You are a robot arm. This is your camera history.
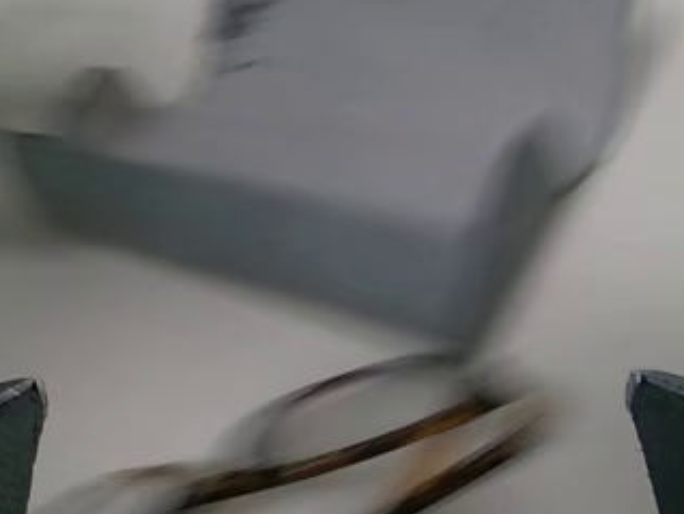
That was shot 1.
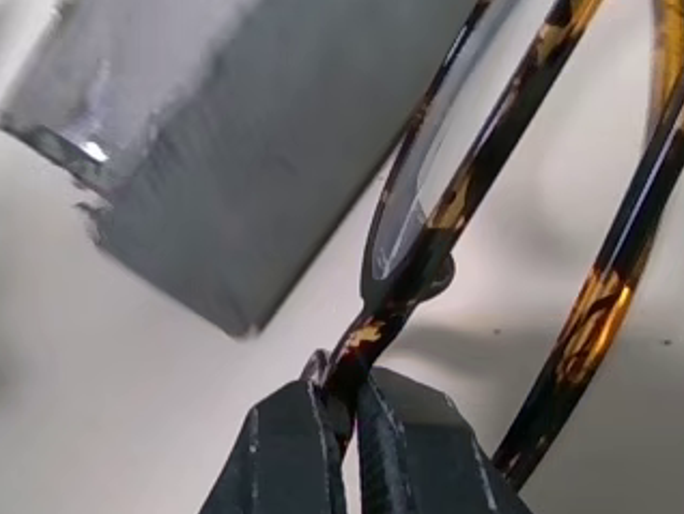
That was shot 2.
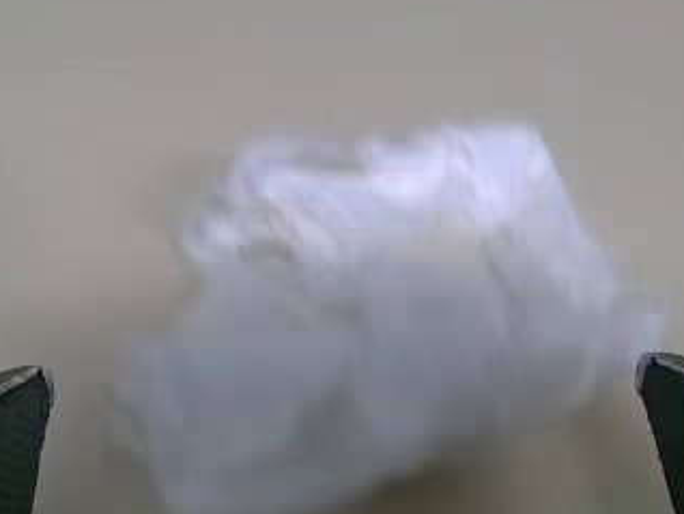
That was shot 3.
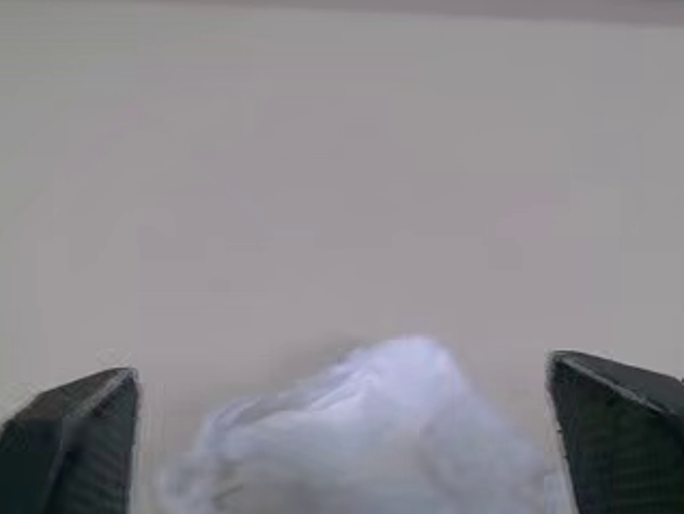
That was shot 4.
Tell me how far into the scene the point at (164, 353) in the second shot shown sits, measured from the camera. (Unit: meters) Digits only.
0.192
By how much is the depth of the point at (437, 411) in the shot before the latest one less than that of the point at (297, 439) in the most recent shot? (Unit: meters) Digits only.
0.031
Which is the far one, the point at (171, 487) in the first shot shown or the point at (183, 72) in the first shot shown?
point at (183, 72) in the first shot shown
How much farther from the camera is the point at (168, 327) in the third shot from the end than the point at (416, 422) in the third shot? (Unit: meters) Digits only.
0.072
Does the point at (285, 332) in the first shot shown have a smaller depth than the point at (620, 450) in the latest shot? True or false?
False.
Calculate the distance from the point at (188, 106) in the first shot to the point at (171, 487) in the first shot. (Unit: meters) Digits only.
0.150
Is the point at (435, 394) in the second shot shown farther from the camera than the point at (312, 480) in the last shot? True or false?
False.
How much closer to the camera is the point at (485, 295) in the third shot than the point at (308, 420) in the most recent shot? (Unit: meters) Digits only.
0.027
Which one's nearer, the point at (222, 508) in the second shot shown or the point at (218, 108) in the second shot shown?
point at (222, 508) in the second shot shown
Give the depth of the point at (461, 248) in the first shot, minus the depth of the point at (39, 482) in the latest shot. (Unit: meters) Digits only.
0.114
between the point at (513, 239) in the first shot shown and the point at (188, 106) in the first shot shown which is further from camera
point at (188, 106) in the first shot shown
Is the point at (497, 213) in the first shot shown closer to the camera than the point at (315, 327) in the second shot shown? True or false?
False.
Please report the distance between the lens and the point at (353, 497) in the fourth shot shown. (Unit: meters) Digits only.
0.144
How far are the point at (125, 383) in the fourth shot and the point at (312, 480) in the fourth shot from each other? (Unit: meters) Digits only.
0.062
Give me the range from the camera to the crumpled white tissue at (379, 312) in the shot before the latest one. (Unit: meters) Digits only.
0.128
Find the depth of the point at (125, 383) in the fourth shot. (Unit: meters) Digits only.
0.095
